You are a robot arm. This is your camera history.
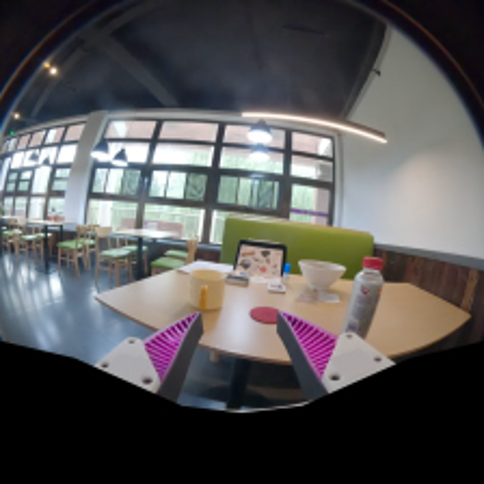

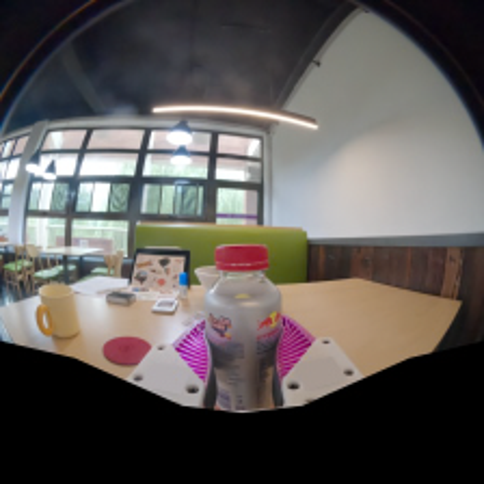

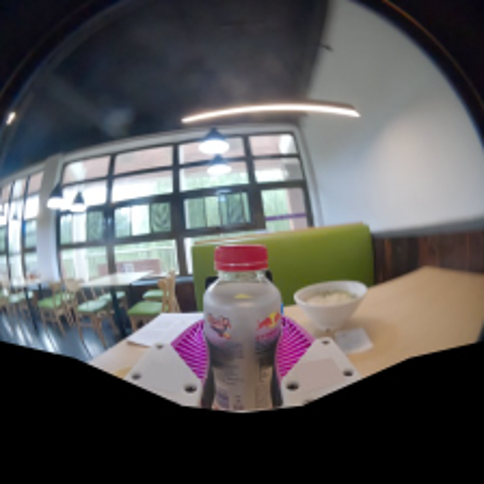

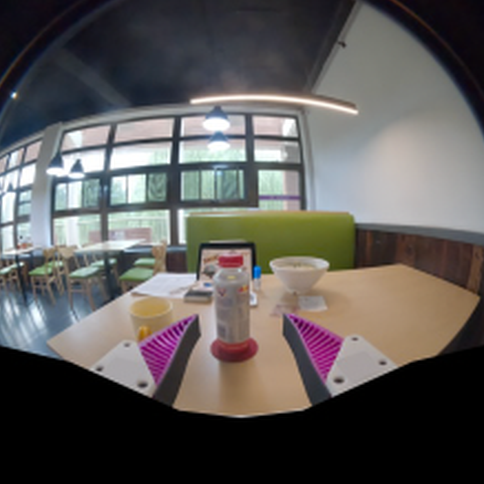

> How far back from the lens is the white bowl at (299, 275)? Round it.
0.5 m.
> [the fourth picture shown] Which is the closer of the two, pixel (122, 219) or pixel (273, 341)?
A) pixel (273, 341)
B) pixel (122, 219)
A) pixel (273, 341)
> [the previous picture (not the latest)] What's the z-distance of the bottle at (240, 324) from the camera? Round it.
0.1 m.
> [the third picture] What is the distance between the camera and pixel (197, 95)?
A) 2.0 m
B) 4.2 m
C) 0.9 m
A) 2.0 m
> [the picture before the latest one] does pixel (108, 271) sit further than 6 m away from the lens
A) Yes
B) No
B) No
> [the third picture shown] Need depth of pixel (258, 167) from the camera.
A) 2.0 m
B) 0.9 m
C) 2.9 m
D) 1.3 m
C) 2.9 m
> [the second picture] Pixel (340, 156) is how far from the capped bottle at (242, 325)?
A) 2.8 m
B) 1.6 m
B) 1.6 m
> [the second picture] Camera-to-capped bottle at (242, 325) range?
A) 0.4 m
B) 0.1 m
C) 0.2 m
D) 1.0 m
B) 0.1 m
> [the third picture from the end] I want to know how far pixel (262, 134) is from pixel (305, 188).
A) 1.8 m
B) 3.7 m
A) 1.8 m
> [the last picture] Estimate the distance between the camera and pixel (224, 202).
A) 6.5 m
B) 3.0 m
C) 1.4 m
B) 3.0 m
